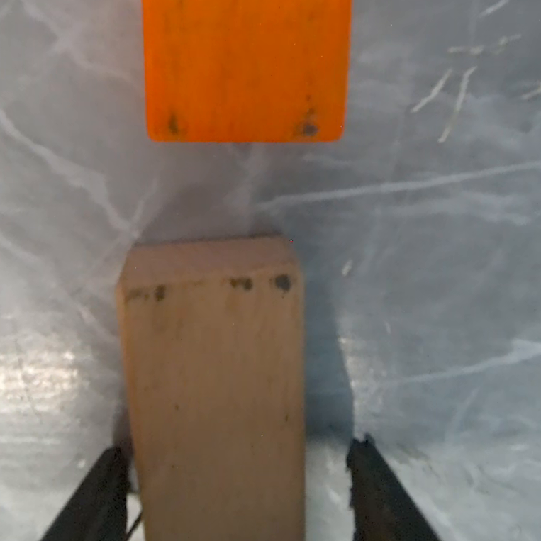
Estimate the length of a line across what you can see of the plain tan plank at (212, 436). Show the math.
True size ≈ 2.8 cm
Opposite edges: (132, 437), (303, 435)
Size in pixels = √((303 − 132)² + (437 − 435)²) = 171 px
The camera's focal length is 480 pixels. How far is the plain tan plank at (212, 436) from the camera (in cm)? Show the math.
Depth = focal length × true size / size in pixels = 480 × 2.8 / 171 = 7.9 cm
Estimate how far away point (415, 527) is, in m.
0.072
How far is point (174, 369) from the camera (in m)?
0.074
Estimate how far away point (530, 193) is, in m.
0.091
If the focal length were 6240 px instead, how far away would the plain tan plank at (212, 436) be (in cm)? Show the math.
Depth = focal length × true size / size in pixels = 6240 × 2.8 / 171 = 102.2 cm
